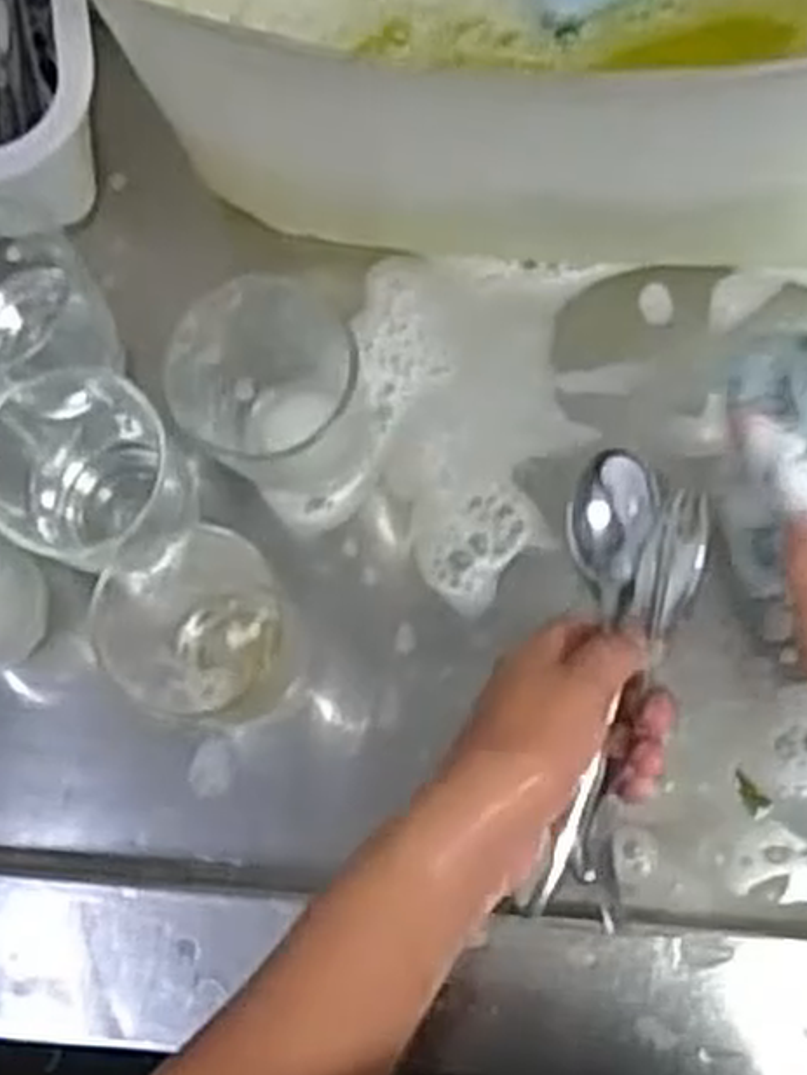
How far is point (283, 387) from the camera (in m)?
0.556
